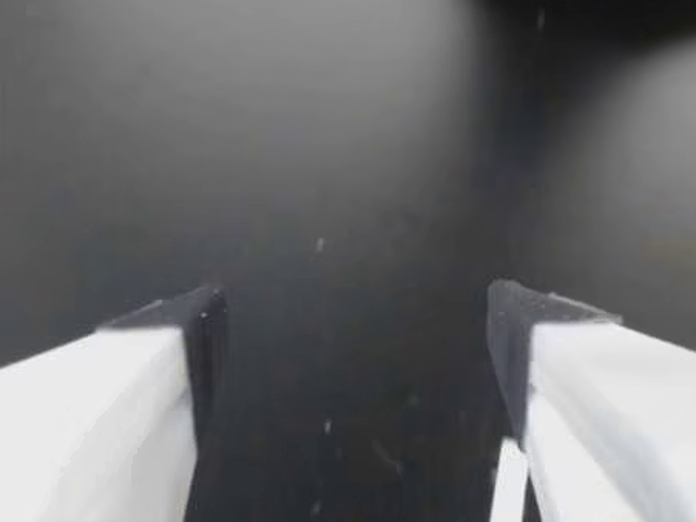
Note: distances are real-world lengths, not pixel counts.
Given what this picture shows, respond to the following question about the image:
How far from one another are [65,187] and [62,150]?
0.020m

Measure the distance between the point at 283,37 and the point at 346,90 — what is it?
0.142ft

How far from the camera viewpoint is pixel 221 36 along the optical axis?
17.01 inches

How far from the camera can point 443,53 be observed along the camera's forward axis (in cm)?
44.5

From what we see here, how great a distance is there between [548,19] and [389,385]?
24.1 centimetres

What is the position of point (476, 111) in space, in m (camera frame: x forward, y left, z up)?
(0.419, -0.055, 0.064)

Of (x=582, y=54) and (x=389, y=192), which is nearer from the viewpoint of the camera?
(x=389, y=192)

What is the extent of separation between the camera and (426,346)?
32.8 centimetres

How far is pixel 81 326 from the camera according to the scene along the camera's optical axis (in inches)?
12.46

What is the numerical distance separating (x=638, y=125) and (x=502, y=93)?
0.200 feet

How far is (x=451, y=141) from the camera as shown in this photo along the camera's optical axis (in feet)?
1.324

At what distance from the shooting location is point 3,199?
13.74 inches

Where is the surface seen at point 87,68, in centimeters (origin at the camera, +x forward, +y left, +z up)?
(40.4, 10.6, 7.8)

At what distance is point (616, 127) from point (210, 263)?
0.193 meters

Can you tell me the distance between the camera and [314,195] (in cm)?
37.2

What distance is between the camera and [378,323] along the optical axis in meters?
0.332

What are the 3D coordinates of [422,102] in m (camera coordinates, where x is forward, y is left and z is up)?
(0.419, -0.032, 0.067)

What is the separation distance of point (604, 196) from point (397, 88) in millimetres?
99

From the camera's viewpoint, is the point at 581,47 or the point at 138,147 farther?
the point at 581,47

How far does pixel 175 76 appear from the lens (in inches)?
16.08
